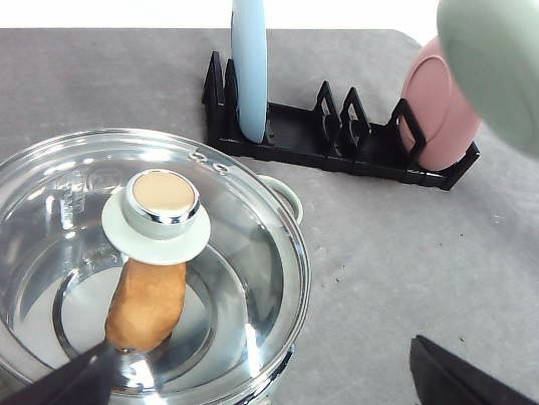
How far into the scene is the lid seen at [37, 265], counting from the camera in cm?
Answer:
37.5cm
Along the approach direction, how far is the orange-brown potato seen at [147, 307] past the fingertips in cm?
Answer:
19.7cm
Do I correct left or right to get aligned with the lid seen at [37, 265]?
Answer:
Left
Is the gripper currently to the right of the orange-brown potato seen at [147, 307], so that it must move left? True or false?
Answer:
True
